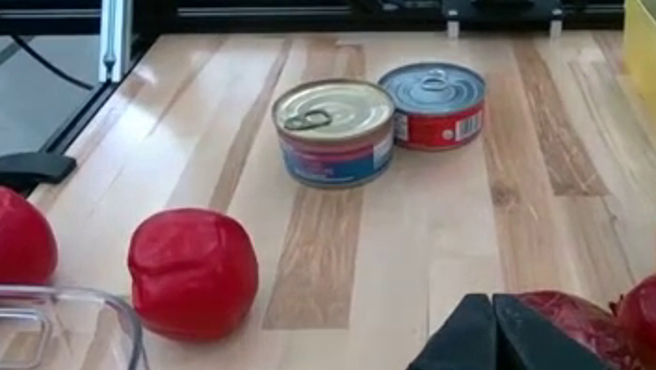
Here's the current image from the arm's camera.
Operator: Which is nearest the camera out of pixel x=214, y=66 and pixel x=513, y=237?
Robot: The nearer one is pixel x=513, y=237.
Operator: Which is nearest the camera out of pixel x=90, y=240 and pixel x=251, y=309?
Robot: The nearer one is pixel x=251, y=309.
Operator: Which is nearest the camera out of pixel x=493, y=160 and pixel x=374, y=67?
Robot: The nearer one is pixel x=493, y=160.
Operator: I want to know how far pixel x=309, y=67 is from the camera. I need it in centimetres.
Robot: The depth is 58.9 centimeters.
